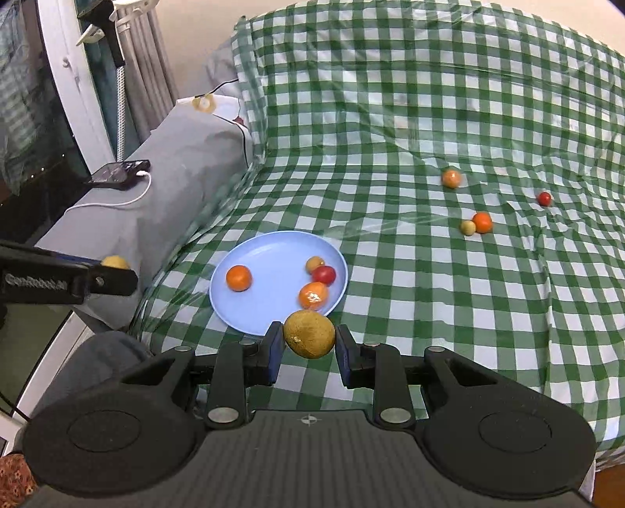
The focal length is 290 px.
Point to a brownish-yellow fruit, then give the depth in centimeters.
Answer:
(309, 333), 13.5 centimeters

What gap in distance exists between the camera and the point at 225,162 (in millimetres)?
595

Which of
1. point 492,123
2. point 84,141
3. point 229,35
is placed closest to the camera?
point 492,123

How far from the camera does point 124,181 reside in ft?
1.29

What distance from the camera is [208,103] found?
0.67m

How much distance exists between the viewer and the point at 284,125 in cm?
68.6

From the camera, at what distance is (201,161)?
53.2cm

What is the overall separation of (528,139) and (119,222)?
0.87 m

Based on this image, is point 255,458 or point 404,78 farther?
point 404,78

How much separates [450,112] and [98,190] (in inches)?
29.97

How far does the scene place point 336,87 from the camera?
24.26 inches

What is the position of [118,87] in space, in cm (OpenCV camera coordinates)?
(-57.0, -51.9, 60.3)

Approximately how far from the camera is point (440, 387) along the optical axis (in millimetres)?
70

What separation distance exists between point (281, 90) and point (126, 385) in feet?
2.47

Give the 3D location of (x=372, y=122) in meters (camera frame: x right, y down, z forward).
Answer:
(0.143, -0.336, 0.632)

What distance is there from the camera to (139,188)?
1.359ft

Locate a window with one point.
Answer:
(59, 98)

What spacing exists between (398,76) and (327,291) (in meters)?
0.54

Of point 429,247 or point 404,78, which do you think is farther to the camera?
point 404,78
